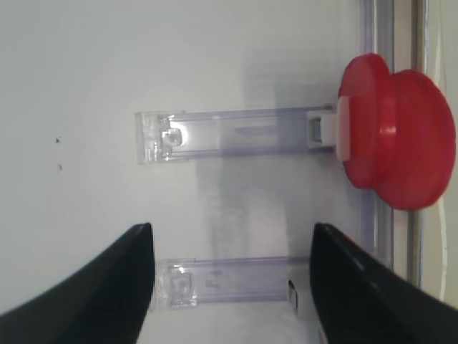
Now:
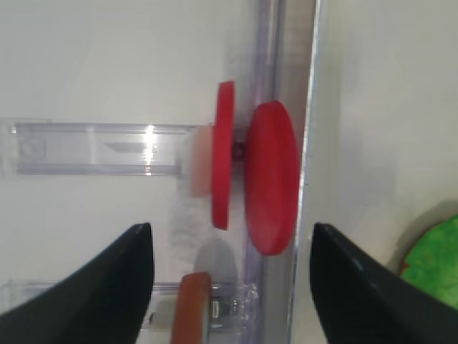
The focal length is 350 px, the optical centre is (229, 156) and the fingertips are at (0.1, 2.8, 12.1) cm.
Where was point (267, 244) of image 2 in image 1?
[422, 196]
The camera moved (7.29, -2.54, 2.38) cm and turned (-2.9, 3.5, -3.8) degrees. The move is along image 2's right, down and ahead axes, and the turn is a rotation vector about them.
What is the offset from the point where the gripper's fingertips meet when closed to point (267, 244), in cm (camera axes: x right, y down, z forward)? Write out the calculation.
Match in image 1: (422, 196)
Lens distortion: small
Corrected for the turn = (422, 196) rotated by (2.9, -3.5, 3.8) degrees = (392, 189)
Disparity in x = 392 − 267 = 125 px
Pixels from centre = 392 − 229 = 163 px
Depth = (focal length × move right − pixels from centre × move ahead) ÷ disparity = (350 × 7.29 − 163 × 2.38) ÷ 125 = (2551.5 − 387.94) ÷ 125 = 2163.56 ÷ 125 = 17.3 cm
Right of the camera = (x − centre x) × depth ÷ focal length = (267 − 229) × 17.3 ÷ 350 = 1.9 cm
Down from the camera = (y − centre y) × depth ÷ focal length = (244 − 156) × 17.3 ÷ 350 = 4.3 cm
Offset = (right, down, depth) − fingertips = (1.9, 4.3, 17.3) − (0.1, 2.8, 12.1) = (1.8, 1.5, 5.2) cm
Would closing now pinch that exact spot? no
